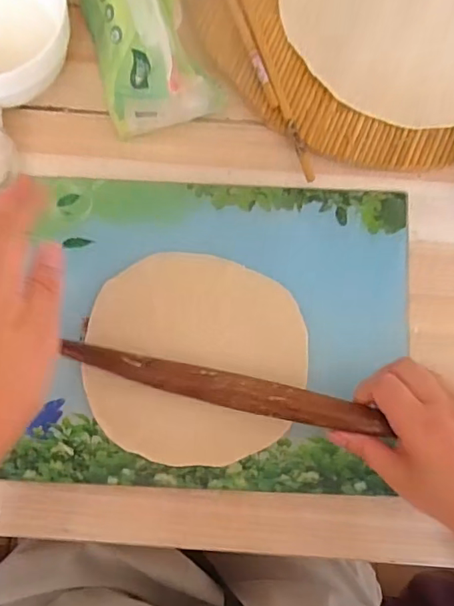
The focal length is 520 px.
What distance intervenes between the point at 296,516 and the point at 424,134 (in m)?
0.328

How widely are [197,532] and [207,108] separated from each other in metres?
0.336

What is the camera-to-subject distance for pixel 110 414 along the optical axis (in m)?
0.397

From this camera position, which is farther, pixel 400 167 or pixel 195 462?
pixel 400 167

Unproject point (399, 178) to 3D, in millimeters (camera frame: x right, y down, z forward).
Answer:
(142, -98, 464)

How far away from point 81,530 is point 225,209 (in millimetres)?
283

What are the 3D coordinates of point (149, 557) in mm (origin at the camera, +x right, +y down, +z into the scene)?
(-65, 215, 408)

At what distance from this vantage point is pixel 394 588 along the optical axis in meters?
0.786

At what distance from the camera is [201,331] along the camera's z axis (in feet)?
1.365

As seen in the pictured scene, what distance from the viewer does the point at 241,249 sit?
447 millimetres

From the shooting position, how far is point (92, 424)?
0.391 meters

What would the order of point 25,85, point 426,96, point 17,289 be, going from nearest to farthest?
point 17,289 < point 25,85 < point 426,96

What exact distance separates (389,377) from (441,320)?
0.351 feet

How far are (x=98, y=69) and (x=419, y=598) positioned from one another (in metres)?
0.766

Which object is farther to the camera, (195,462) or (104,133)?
(104,133)

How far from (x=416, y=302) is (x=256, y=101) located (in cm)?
21.2

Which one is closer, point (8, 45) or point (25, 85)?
point (25, 85)

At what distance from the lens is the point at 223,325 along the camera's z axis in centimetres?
41.9

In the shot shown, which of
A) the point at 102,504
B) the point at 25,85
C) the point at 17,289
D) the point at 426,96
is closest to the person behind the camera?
the point at 17,289

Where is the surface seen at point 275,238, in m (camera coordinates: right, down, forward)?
(0.039, -0.050, 0.450)

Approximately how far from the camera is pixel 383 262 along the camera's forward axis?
0.446m

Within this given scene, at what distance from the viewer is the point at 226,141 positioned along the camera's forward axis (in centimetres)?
46.9

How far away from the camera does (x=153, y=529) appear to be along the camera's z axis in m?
0.376
